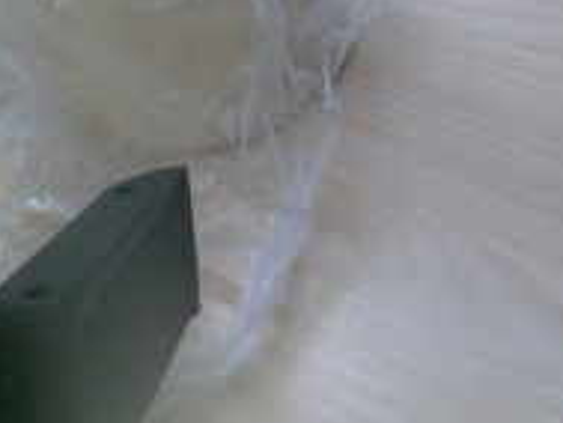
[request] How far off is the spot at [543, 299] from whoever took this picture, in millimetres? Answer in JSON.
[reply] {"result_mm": 198}
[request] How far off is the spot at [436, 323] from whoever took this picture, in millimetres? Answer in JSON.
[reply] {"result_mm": 205}
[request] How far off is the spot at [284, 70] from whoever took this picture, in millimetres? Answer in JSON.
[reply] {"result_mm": 239}
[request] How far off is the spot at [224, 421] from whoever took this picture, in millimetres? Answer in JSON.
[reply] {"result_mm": 209}
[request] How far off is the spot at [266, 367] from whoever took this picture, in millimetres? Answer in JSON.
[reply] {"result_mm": 215}
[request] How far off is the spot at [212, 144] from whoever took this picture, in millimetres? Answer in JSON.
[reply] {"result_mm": 266}
